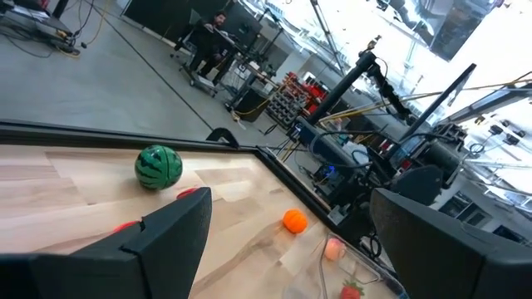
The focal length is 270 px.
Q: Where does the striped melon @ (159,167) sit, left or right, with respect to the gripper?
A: Compared with the jaws, the striped melon @ (159,167) is off to the left.
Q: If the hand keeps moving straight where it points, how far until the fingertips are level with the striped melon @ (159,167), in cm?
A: Moving straight along its axis, the tool tip reaches the level of the striped melon @ (159,167) after 21.8 cm.
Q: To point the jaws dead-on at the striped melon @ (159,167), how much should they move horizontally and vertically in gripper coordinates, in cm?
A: The alignment correction needed for the striped melon @ (159,167) in the end effector's frame is 15.0 cm left and 8.0 cm down.
